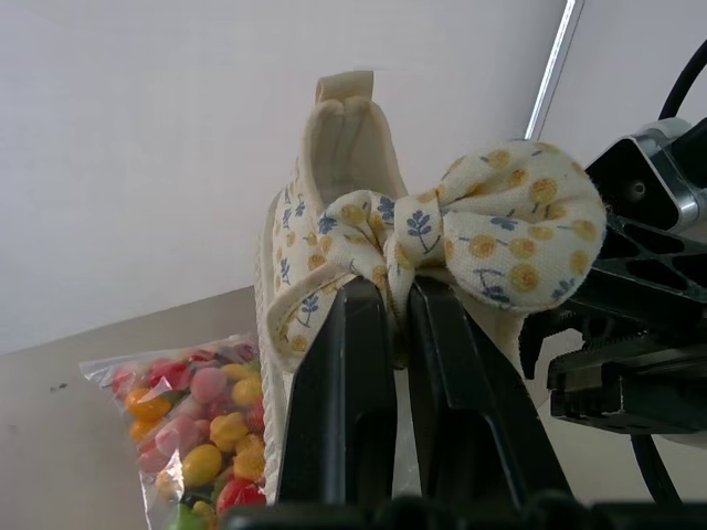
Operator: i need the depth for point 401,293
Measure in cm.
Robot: It's about 8.8 centimeters away.
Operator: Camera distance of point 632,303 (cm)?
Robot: 10.3 centimeters from the camera.
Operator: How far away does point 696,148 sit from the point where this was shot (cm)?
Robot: Its depth is about 15.2 centimeters.
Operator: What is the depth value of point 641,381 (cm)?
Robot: Maybe 12.2 centimeters.
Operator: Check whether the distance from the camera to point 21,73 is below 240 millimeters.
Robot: No
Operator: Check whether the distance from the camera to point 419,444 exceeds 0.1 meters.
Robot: No
